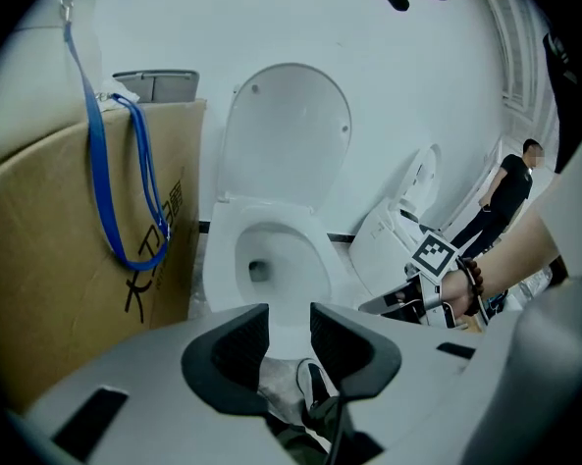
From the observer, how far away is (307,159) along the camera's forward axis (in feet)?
1.38

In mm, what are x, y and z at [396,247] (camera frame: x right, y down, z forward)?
(628, 91, 779)

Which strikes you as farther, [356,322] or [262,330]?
[262,330]

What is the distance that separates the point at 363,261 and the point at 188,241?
107.0cm

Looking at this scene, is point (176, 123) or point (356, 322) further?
point (176, 123)

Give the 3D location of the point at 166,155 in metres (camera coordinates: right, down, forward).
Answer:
(-0.254, -0.158, 0.228)

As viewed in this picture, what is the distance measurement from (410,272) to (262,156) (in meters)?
0.43

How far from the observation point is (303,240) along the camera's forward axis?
0.48 meters

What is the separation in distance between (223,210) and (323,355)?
0.38 meters

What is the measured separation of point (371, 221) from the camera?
0.96 metres

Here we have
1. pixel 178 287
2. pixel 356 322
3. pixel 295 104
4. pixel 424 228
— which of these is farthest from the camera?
pixel 424 228

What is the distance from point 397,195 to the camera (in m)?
0.82

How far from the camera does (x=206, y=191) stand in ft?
2.08

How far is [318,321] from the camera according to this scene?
94mm

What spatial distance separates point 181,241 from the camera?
410mm

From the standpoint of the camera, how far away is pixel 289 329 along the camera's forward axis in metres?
0.24

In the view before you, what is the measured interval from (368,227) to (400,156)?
520mm

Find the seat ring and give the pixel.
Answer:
[314,247]
